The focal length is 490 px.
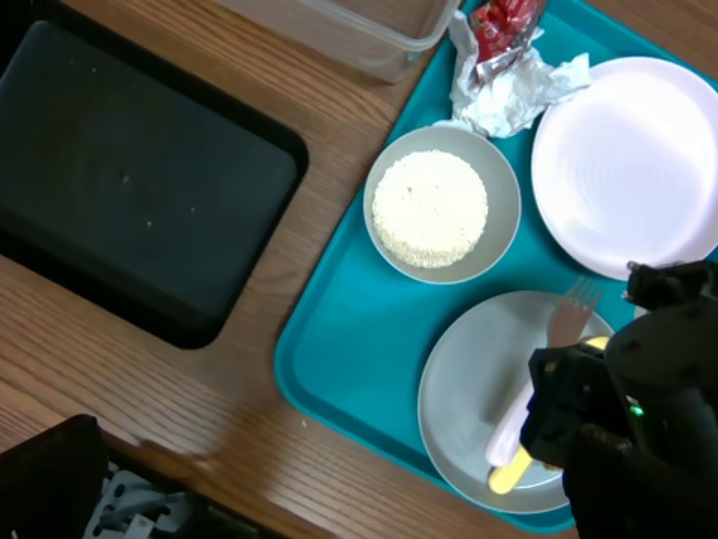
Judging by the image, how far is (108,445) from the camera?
39.4 cm

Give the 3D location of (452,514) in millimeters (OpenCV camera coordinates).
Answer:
(81, 213, 424)

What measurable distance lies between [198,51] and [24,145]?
16.1 cm

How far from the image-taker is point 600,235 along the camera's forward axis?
425mm

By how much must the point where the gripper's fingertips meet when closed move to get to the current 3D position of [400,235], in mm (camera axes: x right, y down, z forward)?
(38, -61, 305)

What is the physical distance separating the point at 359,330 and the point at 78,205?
25.3 centimetres

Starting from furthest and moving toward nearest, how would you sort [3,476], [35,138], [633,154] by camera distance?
[633,154]
[35,138]
[3,476]

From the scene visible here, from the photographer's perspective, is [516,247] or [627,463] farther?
[516,247]

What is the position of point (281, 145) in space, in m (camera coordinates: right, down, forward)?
(-0.064, -0.102, 0.399)

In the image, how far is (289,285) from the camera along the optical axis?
0.41 m

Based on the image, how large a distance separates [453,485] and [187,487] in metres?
0.22

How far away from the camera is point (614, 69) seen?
0.41m

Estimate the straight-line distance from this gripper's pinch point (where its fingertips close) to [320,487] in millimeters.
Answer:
353

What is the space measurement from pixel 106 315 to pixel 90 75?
196mm

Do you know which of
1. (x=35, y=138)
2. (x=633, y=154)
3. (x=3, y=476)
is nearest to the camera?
(x=3, y=476)

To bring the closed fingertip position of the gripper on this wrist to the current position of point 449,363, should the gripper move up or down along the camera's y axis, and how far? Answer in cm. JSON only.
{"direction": "down", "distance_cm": 4.5}

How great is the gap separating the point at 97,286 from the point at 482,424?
342mm

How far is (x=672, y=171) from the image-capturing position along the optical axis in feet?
1.42

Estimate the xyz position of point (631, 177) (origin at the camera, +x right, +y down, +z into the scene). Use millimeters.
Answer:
(235, -79, 429)

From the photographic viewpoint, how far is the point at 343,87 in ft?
1.34

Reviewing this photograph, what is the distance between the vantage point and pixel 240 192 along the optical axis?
0.40m

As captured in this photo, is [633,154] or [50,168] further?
[633,154]

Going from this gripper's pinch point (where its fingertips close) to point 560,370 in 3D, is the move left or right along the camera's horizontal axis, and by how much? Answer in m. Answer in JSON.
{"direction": "right", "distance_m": 0.115}

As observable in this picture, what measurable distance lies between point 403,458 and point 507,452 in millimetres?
90

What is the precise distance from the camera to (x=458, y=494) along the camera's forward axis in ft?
1.35

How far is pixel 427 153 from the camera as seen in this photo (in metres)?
0.40
